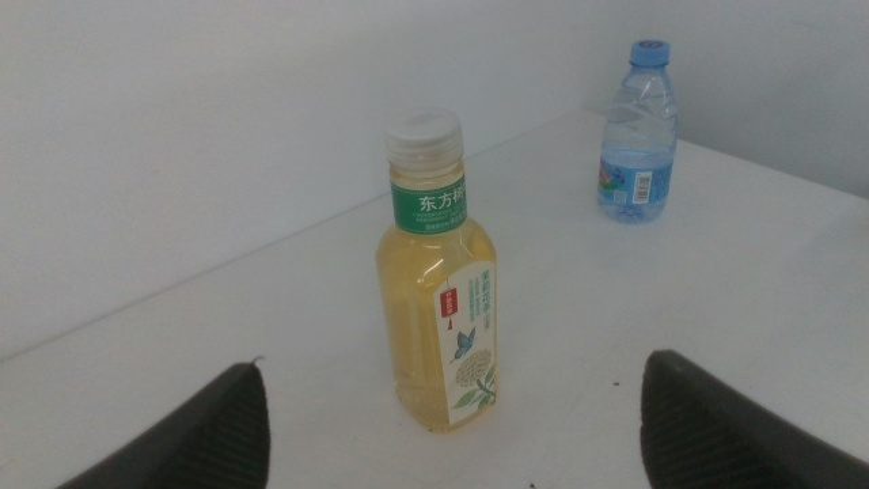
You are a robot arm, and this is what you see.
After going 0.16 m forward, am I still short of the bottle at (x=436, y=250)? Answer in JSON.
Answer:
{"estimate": true}
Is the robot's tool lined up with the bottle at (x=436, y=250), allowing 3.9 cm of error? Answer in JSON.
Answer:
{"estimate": false}
